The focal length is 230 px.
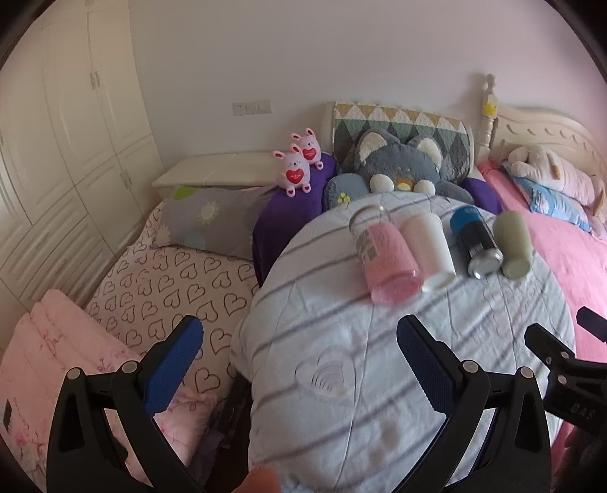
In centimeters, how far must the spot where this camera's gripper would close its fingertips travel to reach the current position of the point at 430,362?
7.8

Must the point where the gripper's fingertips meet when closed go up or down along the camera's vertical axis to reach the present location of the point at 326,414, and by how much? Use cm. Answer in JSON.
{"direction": "down", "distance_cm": 12.6}

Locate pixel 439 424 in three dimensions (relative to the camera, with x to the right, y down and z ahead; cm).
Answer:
(14.4, 17.9, 15.5)

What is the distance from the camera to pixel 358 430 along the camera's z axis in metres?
0.17

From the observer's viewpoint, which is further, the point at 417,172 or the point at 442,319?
the point at 417,172

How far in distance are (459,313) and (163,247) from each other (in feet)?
4.03

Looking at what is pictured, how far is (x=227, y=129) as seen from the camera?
1.32 m

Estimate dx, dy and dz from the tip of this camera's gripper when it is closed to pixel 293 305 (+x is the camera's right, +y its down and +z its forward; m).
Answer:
(-0.005, 0.034, 0.156)

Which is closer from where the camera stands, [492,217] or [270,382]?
[270,382]

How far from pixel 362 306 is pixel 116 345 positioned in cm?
69.2

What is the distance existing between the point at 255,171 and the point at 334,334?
3.594 feet

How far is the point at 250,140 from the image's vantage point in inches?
52.61

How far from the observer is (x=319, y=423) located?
0.18 metres

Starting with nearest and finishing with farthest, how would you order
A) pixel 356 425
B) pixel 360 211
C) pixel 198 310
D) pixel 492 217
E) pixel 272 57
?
pixel 356 425 < pixel 360 211 < pixel 492 217 < pixel 198 310 < pixel 272 57

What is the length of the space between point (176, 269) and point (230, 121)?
3.157ft

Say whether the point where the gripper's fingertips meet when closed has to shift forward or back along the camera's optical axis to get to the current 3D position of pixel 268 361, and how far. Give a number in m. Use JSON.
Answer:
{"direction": "forward", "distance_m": 0.106}

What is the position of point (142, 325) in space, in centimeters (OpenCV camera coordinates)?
(-62.1, 30.1, 74.7)

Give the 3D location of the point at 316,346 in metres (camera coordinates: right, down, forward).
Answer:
(0.020, 0.107, 0.243)

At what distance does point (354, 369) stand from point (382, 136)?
0.92 metres

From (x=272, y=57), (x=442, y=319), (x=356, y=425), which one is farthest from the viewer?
(x=272, y=57)

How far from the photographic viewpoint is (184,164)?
1.45 meters

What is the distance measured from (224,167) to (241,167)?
12.4cm

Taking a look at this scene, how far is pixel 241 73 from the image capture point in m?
1.03

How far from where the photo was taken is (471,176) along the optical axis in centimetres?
81.6

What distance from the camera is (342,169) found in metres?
1.00

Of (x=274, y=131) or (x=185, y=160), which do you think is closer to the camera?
(x=274, y=131)

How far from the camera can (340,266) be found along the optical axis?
328mm
